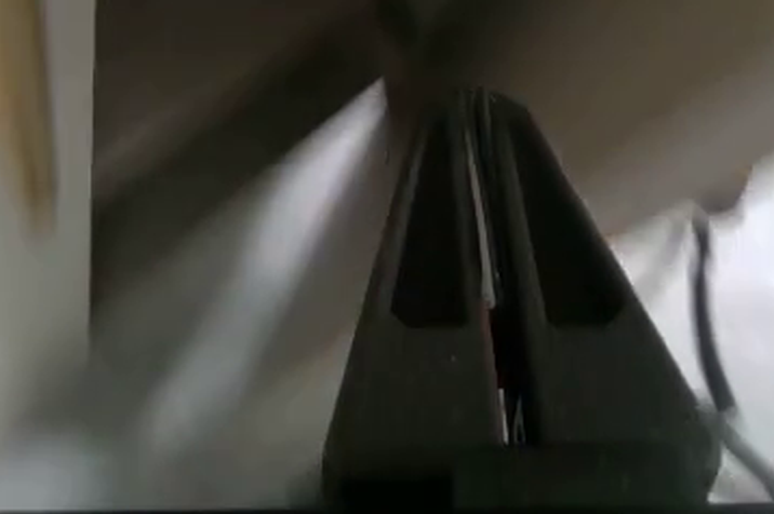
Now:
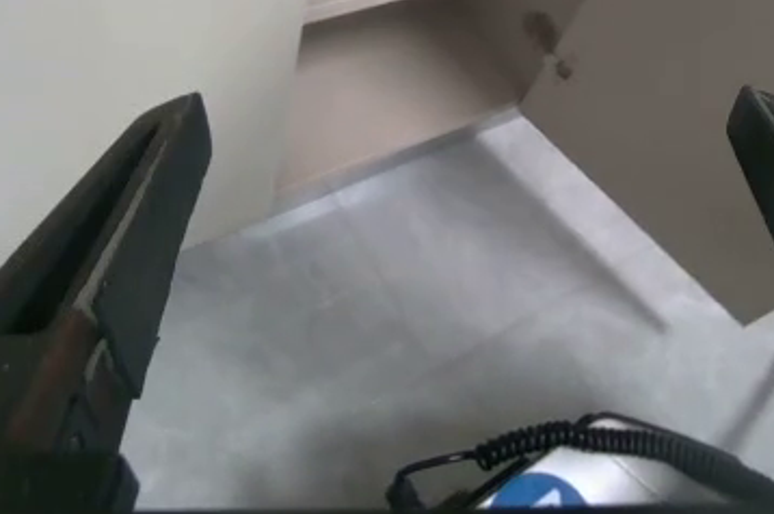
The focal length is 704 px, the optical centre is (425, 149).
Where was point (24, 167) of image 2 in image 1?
out of view
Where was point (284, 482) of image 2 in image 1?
out of view
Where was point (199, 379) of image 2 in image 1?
out of view
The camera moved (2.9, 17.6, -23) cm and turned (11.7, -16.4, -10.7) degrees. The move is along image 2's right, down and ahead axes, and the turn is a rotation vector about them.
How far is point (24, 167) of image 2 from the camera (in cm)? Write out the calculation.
In image 1: out of view, so can't triangulate
Estimated depth ~ 48.7 cm
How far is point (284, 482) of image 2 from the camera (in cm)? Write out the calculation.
In image 1: out of view, so can't triangulate
Estimated depth ~ 76.3 cm
